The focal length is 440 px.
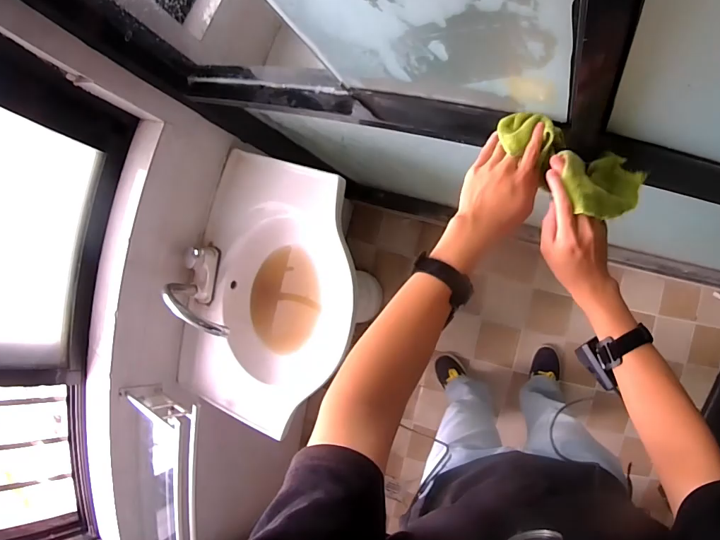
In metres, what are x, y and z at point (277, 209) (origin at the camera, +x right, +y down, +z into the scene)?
(-0.196, -0.133, 0.993)

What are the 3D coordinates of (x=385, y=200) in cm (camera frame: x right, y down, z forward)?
(8.8, -25.0, 155.2)

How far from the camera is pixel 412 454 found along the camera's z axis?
1533mm

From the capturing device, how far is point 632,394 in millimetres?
392

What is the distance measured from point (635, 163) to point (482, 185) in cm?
20.7

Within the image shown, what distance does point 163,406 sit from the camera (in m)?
0.95

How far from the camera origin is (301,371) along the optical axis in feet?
3.29

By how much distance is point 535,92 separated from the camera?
0.45 meters

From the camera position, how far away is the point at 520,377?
136.7 cm

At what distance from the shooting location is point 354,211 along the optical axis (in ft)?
5.47

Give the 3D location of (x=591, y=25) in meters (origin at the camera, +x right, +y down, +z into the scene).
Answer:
(0.172, -0.195, 0.267)

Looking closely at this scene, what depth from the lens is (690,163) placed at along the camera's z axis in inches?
16.39

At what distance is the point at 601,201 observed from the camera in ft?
1.37
